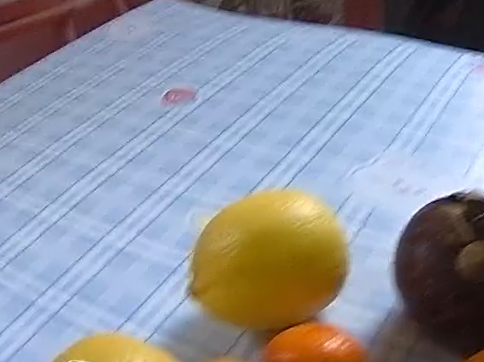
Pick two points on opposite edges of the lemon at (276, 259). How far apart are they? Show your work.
Physical span ≈ 5.8 cm
Opposite edges: (192, 259), (347, 259)
Span in the image = 347 - 192 = 155 px
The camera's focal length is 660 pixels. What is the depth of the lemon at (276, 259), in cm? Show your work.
Depth = focal length * physical span / span in the image = 660 * 5.8 / 155 = 24.7 cm
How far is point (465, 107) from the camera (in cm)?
38.9
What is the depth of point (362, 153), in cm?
35.6
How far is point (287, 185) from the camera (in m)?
0.34
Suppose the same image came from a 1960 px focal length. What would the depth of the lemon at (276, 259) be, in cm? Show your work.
Depth = focal length * physical span / span in the image = 1960 * 5.8 / 155 = 73.3 cm
